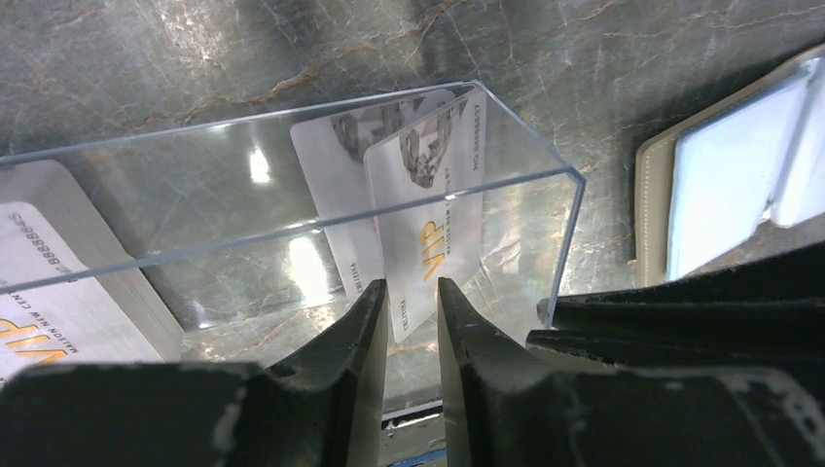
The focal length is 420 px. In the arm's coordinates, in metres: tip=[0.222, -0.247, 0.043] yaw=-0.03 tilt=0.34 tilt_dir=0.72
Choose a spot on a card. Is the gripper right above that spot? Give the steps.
Card: at (425, 162)
Where the gripper would land: (401, 252)
Error right in the image ~ 0.011 m
Error up in the image ~ 0.036 m
Image right, in the arm's axes = (cos(yaw), sin(yaw)) = (cos(-0.03), sin(-0.03)) = (1.000, -0.030)
Image up, in the arm's axes = (-sin(yaw), cos(yaw)) = (0.030, 1.000)
Move = error right * image right + error up * image up = 0.011 * (1.000, -0.030) + 0.036 * (0.030, 1.000) = (0.012, 0.036) m
Goal = tip + move = (0.222, -0.247) + (0.012, 0.036) = (0.234, -0.211) m
Length of the move = sqrt(0.012**2 + 0.036**2) = 0.038 m
Lined up (within 0.02 m)? 0.038 >= 0.02, so no
